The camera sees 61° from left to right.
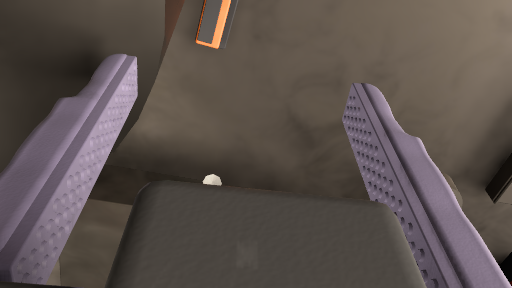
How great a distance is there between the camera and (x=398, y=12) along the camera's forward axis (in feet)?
1.312

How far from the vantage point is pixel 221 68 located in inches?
17.00

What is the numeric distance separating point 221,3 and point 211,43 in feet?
0.126

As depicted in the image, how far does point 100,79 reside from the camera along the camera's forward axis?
5.48 inches

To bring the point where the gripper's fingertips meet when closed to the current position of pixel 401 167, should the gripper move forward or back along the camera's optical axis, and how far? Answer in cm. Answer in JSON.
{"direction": "back", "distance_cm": 4.8}

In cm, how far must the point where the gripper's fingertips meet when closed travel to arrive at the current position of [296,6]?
25.5

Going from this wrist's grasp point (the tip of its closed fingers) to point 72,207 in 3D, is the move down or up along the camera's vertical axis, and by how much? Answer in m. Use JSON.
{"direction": "down", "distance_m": 0.037}

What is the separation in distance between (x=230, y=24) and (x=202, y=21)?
2.8 centimetres

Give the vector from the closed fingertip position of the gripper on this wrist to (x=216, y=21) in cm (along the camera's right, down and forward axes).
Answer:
(-3.1, -8.8, 21.9)

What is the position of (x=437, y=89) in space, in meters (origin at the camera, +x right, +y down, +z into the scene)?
(0.189, -0.057, 0.449)

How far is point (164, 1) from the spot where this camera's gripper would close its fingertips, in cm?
4.8

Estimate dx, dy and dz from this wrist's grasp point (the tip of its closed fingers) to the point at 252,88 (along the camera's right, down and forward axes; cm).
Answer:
(0.1, -3.6, 27.9)

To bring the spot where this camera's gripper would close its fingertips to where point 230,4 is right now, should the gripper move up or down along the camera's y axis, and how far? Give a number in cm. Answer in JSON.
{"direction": "up", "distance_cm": 10.4}

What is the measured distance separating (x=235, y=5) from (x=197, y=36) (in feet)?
0.146

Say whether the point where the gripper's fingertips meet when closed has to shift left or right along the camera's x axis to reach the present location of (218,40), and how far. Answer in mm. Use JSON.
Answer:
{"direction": "left", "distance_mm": 30}

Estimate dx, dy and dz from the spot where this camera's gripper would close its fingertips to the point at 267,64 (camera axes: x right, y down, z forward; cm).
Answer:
(1.6, -5.8, 26.3)

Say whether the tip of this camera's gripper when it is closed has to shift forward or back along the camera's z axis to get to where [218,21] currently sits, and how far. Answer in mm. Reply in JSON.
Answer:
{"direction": "forward", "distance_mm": 221}

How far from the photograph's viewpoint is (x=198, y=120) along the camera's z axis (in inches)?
18.44

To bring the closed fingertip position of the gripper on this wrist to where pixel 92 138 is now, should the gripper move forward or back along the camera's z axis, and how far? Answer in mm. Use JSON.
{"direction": "back", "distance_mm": 53}

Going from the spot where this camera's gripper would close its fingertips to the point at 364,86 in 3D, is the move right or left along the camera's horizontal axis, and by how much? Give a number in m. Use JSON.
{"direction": "right", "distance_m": 0.045}
